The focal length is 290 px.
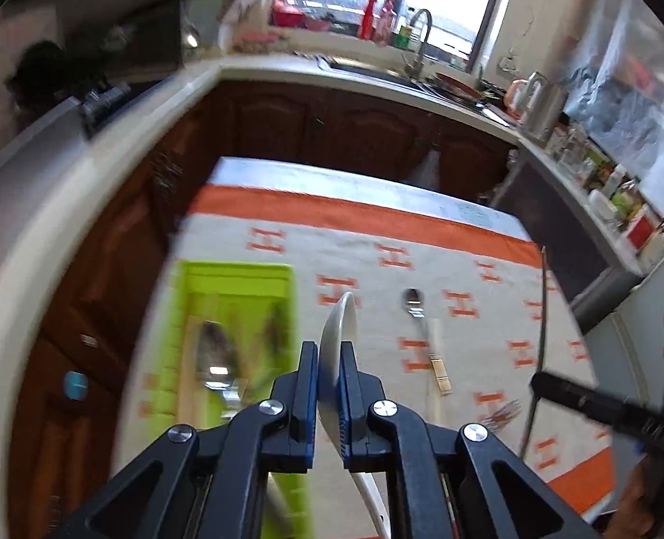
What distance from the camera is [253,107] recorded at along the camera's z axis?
797 millimetres

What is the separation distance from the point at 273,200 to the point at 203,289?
0.19 meters

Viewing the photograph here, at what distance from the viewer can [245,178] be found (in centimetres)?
46.4

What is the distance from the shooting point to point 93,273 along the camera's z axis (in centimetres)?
30.9

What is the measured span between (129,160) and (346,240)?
1.142ft

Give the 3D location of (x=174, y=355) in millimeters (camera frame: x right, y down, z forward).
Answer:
(-145, 79, 235)

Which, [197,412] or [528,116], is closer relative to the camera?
[197,412]

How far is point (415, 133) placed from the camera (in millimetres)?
900

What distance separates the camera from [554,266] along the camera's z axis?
0.75m

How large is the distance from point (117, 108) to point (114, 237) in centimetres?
27.3

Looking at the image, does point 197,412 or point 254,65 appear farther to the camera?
point 254,65

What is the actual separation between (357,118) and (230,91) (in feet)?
1.35

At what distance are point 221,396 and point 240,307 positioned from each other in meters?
0.10

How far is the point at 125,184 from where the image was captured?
36.2 centimetres

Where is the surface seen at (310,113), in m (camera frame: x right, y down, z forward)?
(-0.065, -0.492, 0.831)

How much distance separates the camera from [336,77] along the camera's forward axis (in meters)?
0.74

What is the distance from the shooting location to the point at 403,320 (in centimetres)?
33.9

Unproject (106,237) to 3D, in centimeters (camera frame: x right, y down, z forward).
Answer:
(-33.2, -5.1, 33.7)

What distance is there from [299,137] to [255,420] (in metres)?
0.95

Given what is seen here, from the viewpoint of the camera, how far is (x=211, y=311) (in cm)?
28.9

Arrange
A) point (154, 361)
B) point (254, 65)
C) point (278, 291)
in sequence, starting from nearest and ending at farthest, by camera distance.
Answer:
point (154, 361) → point (278, 291) → point (254, 65)

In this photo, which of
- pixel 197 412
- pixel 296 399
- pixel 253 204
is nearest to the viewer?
pixel 296 399
